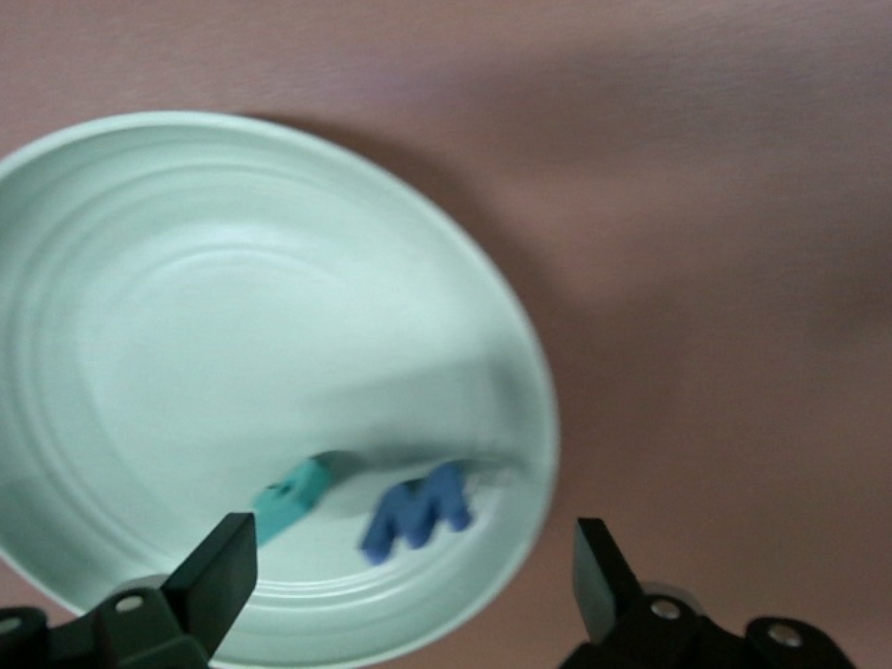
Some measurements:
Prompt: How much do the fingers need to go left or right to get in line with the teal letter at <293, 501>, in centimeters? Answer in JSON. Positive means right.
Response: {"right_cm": -4.2}

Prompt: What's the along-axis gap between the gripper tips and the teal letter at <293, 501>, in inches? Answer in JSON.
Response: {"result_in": 0.6}

